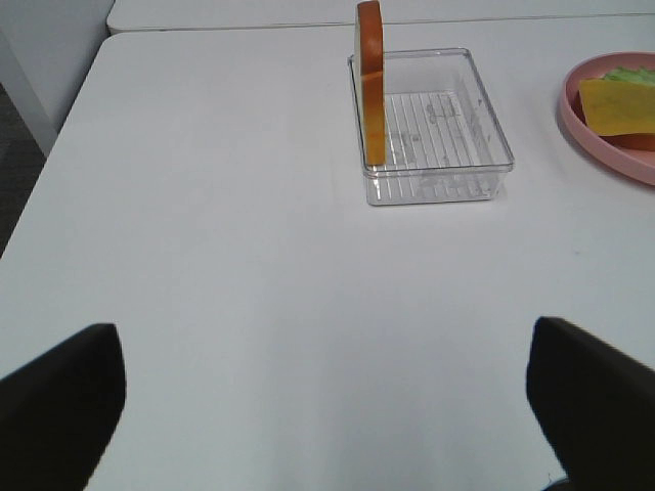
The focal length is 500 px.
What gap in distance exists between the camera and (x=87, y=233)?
0.463 meters

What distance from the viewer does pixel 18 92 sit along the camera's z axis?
563 mm

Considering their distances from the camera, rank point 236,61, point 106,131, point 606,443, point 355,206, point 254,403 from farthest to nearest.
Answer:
point 236,61, point 106,131, point 355,206, point 254,403, point 606,443

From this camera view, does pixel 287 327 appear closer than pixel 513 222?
Yes

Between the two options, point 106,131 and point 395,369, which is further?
point 106,131

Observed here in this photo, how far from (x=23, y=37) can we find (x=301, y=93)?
302mm

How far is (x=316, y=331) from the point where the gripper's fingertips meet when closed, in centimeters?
27.9

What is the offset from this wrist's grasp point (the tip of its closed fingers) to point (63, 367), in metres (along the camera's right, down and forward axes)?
(-0.049, -0.004, -0.024)

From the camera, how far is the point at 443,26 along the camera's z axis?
0.690 metres

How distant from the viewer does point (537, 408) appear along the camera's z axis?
0.117 meters

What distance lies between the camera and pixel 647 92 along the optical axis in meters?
0.521

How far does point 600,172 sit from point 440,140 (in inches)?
6.20

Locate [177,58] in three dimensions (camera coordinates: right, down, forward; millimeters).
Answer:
(-189, -210, 649)

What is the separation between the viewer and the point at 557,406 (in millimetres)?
108

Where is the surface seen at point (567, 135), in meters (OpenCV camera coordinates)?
(0.256, -0.093, 0.539)

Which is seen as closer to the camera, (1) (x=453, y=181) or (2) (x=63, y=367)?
(2) (x=63, y=367)

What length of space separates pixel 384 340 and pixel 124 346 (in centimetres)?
19.9

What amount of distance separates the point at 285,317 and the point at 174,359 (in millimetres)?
88

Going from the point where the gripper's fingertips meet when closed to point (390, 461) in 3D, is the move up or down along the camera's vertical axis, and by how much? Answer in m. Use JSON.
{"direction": "down", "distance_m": 0.124}

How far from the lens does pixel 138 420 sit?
353 millimetres

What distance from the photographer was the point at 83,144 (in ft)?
1.784

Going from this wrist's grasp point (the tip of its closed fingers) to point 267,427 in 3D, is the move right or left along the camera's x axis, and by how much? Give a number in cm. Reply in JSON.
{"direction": "left", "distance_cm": 4.0}

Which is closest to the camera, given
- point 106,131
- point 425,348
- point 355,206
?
point 425,348

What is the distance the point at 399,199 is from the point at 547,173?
0.154m

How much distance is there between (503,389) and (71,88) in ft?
1.945

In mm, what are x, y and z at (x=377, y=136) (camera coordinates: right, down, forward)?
(49, -83, 483)

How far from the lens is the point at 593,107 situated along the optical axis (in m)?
0.524
